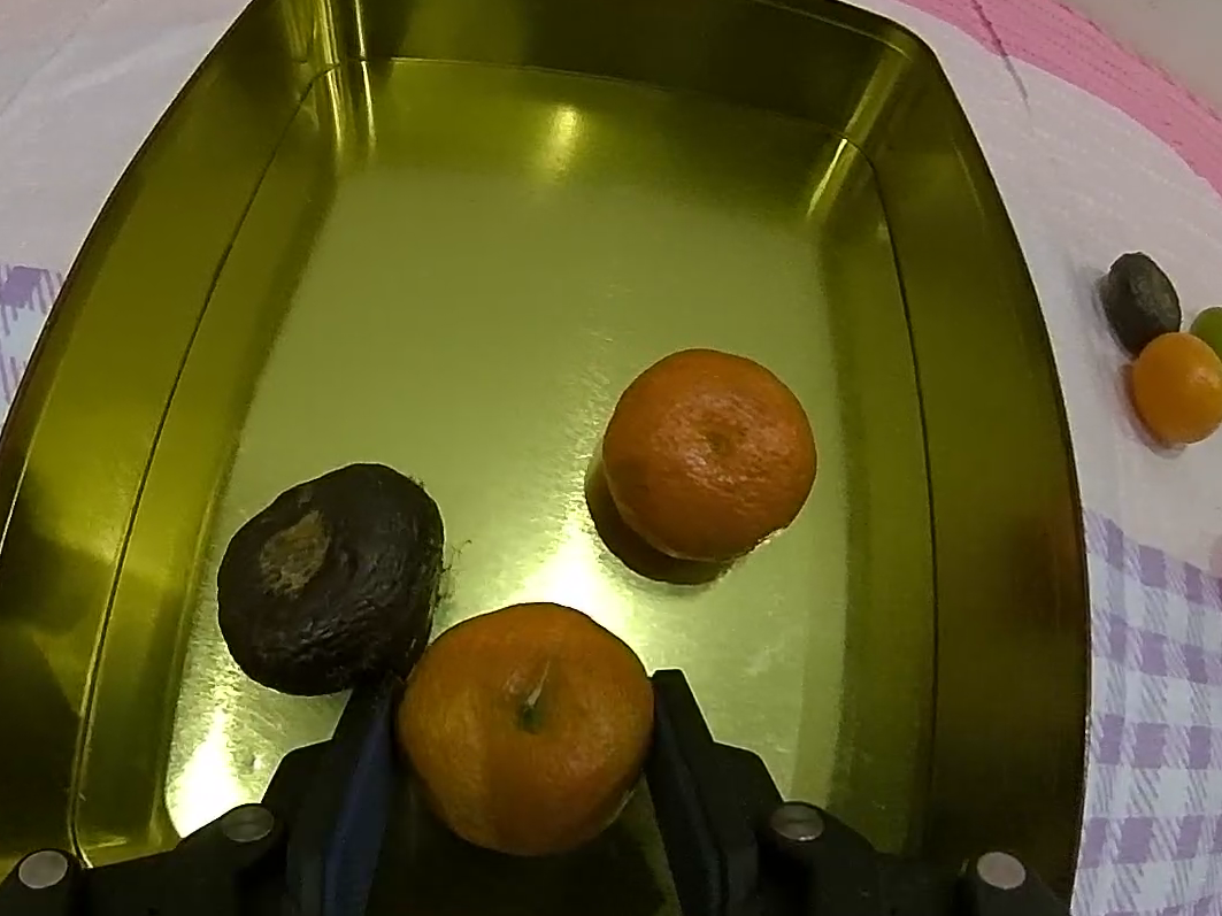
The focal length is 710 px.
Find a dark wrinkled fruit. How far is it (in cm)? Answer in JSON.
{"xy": [329, 578], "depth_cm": 10.1}
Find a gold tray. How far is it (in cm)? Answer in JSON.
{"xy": [1008, 277], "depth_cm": 11.3}
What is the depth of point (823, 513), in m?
0.141
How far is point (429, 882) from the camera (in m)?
0.114
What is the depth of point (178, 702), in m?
0.122
